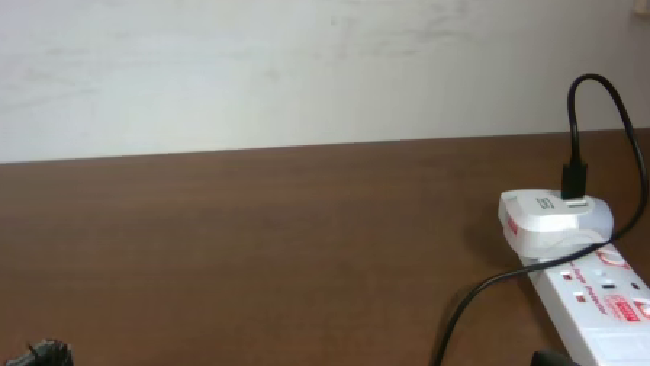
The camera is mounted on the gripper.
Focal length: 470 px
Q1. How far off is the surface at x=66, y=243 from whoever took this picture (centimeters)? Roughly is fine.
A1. 46 cm.

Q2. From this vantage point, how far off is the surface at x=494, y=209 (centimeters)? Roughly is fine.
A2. 47 cm.

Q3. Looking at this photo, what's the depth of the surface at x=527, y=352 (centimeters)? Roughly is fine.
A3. 31 cm.

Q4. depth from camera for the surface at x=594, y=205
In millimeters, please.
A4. 351 mm.

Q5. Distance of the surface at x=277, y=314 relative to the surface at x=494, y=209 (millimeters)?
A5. 242 mm.

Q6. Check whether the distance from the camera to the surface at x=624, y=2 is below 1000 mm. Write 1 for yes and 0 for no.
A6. 1

